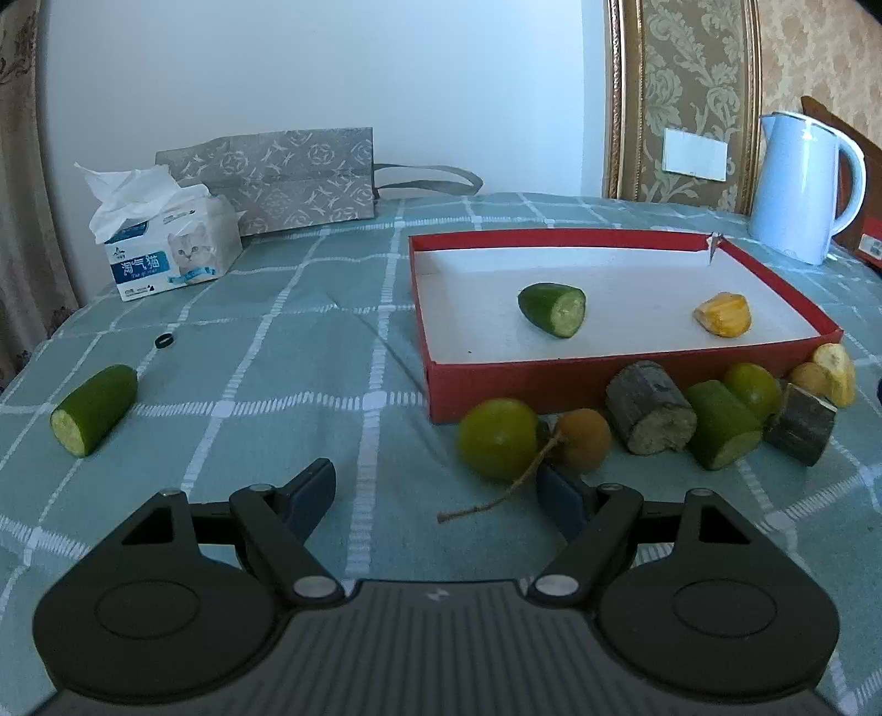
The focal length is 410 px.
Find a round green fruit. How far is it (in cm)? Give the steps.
Location: (497, 443)
Opposite edges: (498, 399), (498, 481)
Span in pixels = 481 − 399 = 82 px
Physical span ≈ 3.3 cm
Depth = focal length × physical span ÷ span in pixels = 410 × 3.3 ÷ 82 = 16.5 cm
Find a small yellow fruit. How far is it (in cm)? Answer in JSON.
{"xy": [724, 314], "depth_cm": 24.4}
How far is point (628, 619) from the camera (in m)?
0.048
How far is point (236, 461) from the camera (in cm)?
17.7
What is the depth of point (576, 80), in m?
0.632
